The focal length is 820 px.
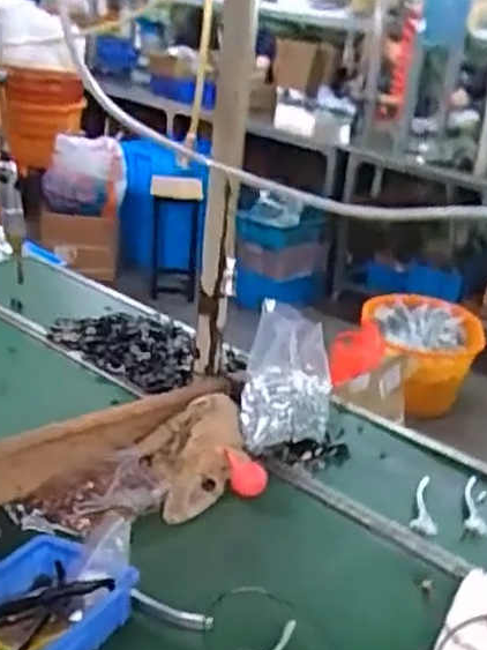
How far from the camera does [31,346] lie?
5.029 feet

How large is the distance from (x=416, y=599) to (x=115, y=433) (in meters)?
0.47

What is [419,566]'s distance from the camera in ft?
3.29

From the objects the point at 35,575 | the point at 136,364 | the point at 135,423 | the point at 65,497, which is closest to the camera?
the point at 35,575

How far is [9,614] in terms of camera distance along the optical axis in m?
0.82

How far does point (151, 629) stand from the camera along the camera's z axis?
2.850ft

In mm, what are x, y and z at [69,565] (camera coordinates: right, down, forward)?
(-195, 268, 895)

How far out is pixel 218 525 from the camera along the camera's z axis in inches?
41.67

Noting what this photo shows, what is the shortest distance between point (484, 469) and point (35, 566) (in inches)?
28.64

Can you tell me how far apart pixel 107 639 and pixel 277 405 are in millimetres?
479

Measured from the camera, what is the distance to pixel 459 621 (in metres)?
0.90

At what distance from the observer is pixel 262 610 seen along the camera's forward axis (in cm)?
86.8

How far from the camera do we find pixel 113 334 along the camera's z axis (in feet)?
5.21

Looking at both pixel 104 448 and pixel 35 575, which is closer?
pixel 35 575

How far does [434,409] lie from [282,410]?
177.9cm

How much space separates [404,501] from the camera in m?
1.20

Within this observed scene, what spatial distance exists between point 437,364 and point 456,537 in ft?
5.98

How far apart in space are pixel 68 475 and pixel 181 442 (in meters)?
0.17

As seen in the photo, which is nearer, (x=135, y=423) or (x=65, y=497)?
(x=65, y=497)

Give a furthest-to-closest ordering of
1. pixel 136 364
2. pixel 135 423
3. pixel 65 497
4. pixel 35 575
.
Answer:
pixel 136 364 > pixel 135 423 > pixel 65 497 > pixel 35 575

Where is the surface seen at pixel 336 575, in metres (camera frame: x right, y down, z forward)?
(0.112, 0.302, 0.955)

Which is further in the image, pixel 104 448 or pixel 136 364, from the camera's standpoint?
pixel 136 364

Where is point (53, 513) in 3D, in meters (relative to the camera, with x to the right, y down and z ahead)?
(-0.240, 0.238, 1.024)
